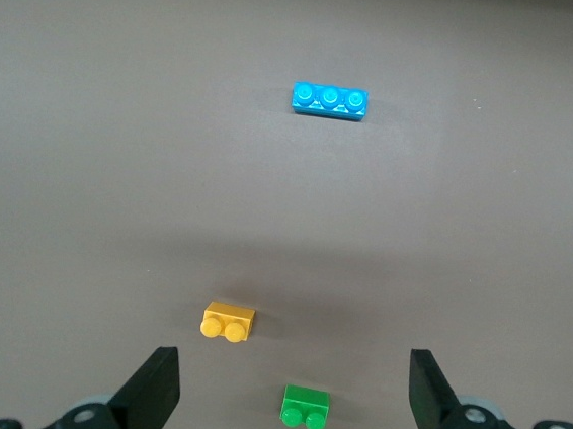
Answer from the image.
Which side of the yellow block near (229,321), left or right from the camera's view, is farther from the blue three-stud brick near (332,101) for a hand to reach in?
=> Left
To correct an aim that landed on the blue three-stud brick near (332,101) when the yellow block near (229,321) was the target, which way in the image should it move, left or right?
=> Left
